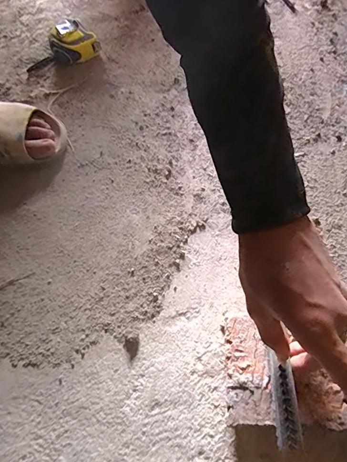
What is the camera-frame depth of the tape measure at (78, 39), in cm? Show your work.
Edges: (48, 43), (99, 43)
True size parallel to the image plane ≈ 8.5 cm
Size in the image = 99 - 48 = 51 px
Focal length ≈ 330 px
Depth = focal length * true size / size in the image = 330 * 8.5 / 51 = 55.0 cm
